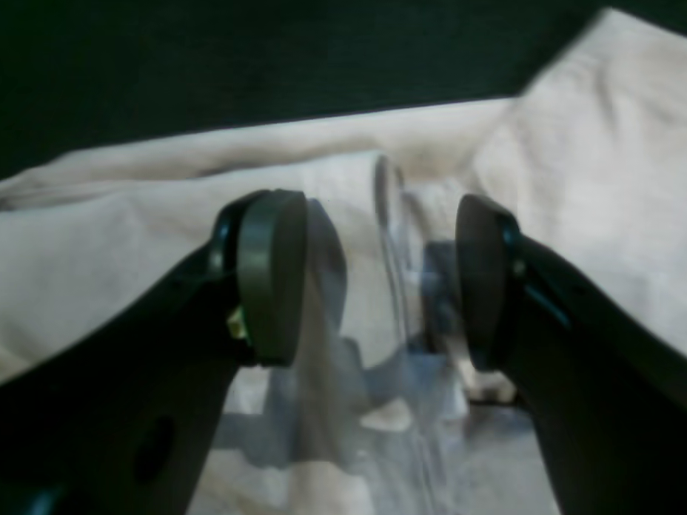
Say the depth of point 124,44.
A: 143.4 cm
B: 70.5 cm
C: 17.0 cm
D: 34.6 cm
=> C
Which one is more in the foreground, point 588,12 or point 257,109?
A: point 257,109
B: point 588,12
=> B
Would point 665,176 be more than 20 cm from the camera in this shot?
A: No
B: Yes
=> A
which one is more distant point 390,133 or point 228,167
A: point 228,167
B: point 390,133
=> A
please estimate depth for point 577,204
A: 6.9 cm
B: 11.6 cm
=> B
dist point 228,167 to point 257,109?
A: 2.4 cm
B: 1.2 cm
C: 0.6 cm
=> A
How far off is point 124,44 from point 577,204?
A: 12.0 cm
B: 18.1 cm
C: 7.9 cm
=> B
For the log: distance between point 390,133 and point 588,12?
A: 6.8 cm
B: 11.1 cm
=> A
